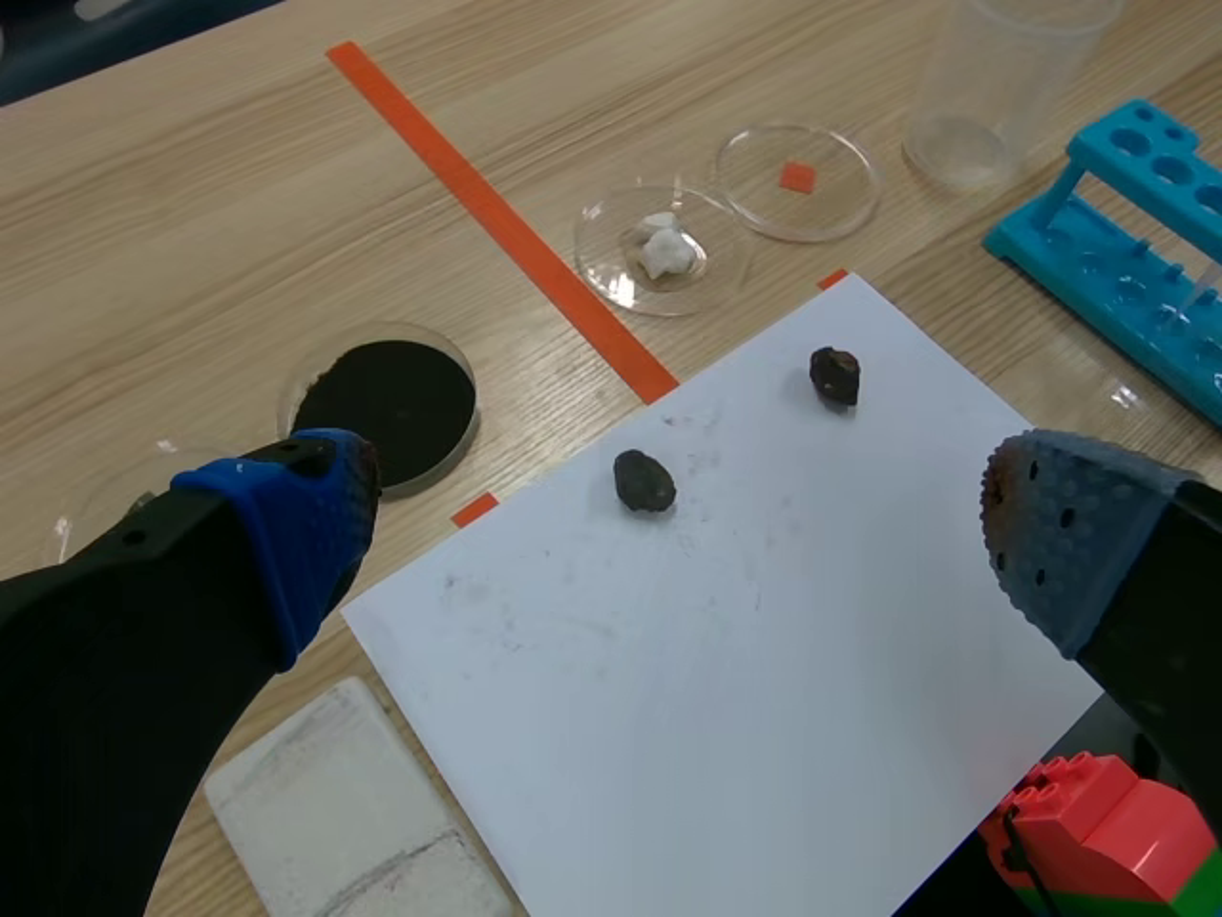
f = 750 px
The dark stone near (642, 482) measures 24 mm across.
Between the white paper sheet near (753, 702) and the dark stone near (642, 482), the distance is 98 mm.
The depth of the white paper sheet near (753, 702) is 288 mm.
